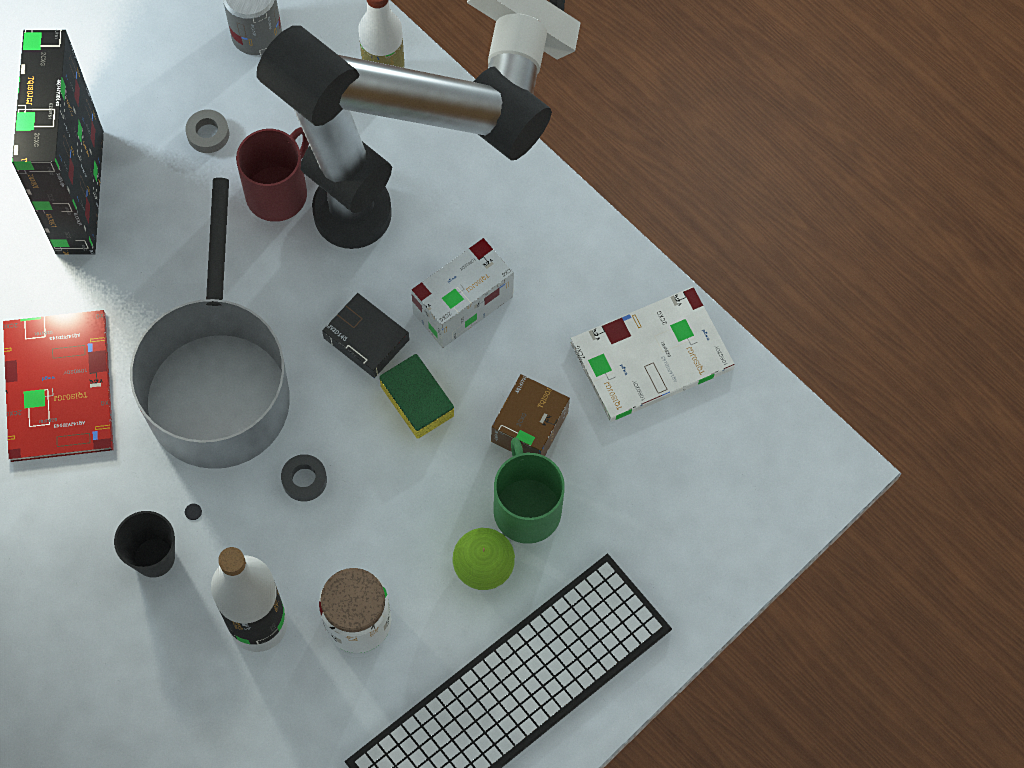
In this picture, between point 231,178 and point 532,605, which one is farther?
point 231,178

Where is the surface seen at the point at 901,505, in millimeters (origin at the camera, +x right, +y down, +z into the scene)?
(697, 217, 3597)

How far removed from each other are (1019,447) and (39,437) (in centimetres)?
182.1

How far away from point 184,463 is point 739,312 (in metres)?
1.37

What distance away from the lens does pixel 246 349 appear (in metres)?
2.74

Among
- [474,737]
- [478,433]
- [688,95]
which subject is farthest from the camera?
[688,95]

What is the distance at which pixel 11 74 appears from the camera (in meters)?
2.89

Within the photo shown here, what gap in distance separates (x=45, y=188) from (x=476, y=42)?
58.45 inches

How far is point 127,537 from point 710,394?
0.80m

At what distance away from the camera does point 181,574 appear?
8.636 ft

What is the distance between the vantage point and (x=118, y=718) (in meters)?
2.56

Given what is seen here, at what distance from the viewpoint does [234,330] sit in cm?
272.8

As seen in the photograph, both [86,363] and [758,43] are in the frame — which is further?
[758,43]

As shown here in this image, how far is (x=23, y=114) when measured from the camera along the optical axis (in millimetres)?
2555

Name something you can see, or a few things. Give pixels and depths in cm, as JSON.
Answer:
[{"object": "can", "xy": [253, 24], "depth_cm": 282.6}]

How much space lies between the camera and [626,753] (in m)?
3.43

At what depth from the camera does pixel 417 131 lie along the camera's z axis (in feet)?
9.41

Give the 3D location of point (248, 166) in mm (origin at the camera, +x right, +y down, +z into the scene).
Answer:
(-367, -303, 2797)
